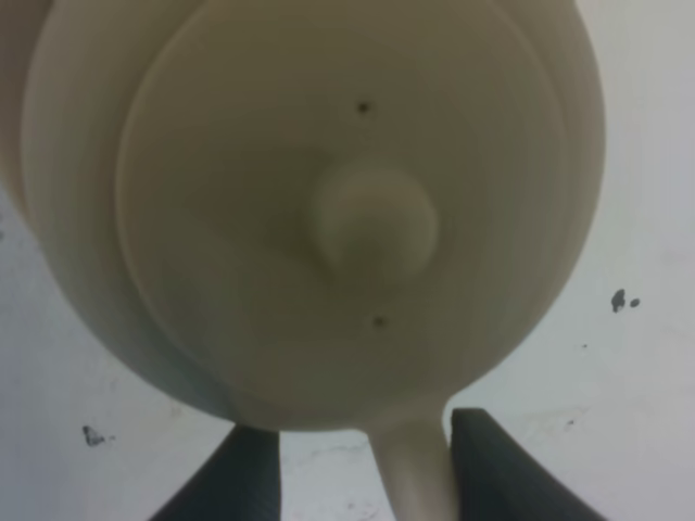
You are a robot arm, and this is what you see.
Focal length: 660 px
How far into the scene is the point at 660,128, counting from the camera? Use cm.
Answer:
Maybe 15.8 centimetres.
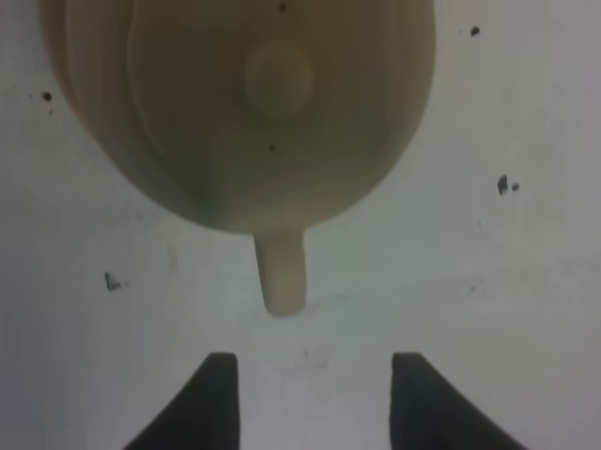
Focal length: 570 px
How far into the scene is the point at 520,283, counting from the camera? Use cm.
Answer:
Maybe 23.5 centimetres.
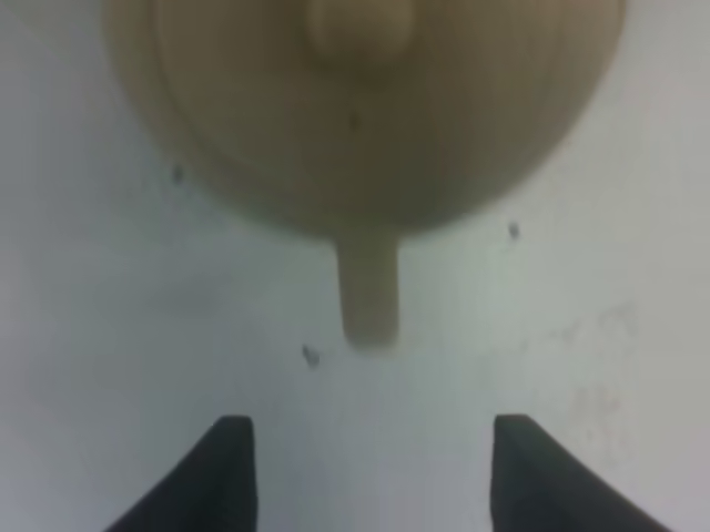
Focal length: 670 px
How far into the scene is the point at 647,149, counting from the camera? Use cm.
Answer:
Maybe 16.3 centimetres.
